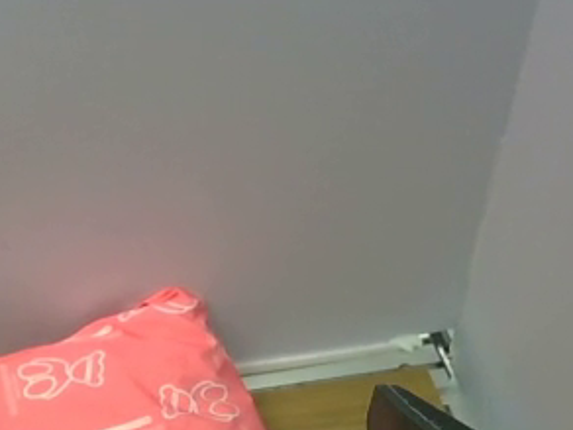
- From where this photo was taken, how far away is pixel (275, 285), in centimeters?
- 66.6 cm
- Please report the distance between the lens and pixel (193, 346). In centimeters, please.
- 61.1 cm
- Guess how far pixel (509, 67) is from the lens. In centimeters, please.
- 58.3 cm
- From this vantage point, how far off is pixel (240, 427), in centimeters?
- 58.5 cm
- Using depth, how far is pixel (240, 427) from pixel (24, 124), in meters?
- 0.276 m
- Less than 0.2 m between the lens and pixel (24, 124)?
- nope
